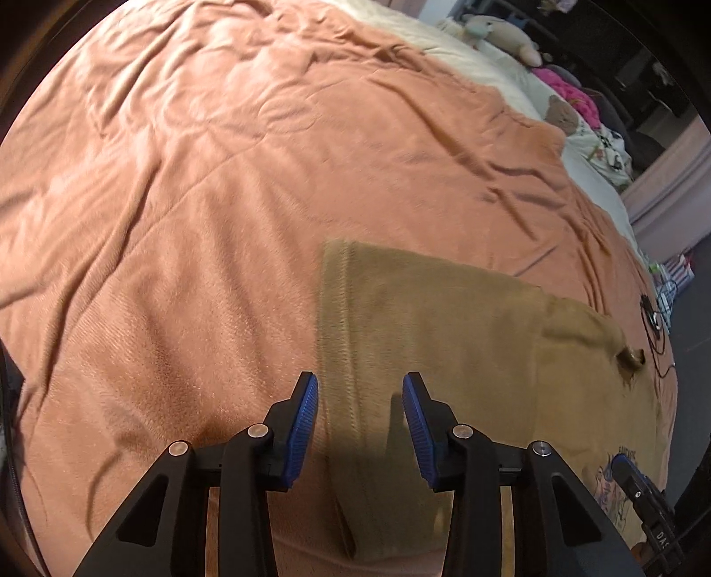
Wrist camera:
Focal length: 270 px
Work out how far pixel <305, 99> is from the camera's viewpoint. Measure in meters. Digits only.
0.207
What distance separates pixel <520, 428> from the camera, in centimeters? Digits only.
15.5
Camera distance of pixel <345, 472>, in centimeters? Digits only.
11.2
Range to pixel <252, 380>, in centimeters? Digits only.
11.6
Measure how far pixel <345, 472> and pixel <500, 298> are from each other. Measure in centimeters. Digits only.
17.0
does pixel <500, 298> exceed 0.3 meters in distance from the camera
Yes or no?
No
